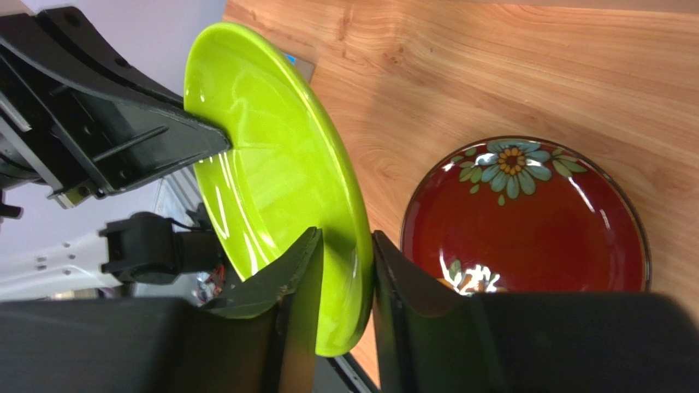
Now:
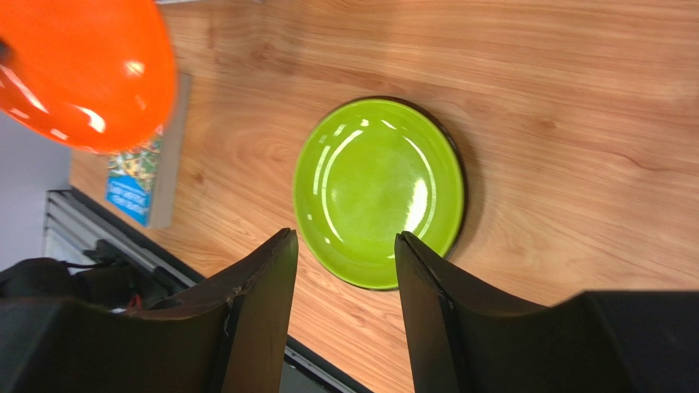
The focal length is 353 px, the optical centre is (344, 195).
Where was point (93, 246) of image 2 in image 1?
[195, 207]
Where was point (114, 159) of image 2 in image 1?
hidden
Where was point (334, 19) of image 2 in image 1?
[490, 31]
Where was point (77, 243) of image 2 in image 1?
[184, 200]
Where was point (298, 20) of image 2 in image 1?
[445, 25]
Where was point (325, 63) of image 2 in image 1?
[466, 81]
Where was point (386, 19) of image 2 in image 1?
[561, 42]
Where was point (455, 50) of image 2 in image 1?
[656, 98]
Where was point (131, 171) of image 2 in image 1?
hidden
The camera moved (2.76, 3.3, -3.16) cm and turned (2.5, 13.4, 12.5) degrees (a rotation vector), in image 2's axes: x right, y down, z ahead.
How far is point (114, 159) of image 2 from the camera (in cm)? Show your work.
Same point in image 1: hidden, so can't triangulate
Estimated depth ≈ 49.0 cm
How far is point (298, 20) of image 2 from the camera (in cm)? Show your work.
Same point in image 1: (445, 25)
Lens distortion: small
With the camera's turn undone = (445, 25) rotated by (-2.5, -13.4, -12.5) degrees = (324, 39)
Shift in x = 324 − 298 = 26 px
Pixels from centre = 324 − 344 = -20 px
Depth = (focal length × move right − pixels from centre × move ahead) ÷ shift = (353 × 2.76 − (-20) × (-3.16)) ÷ 26 = (974.28 − 63.2) ÷ 26 = 911.08 ÷ 26 = 35.0 cm
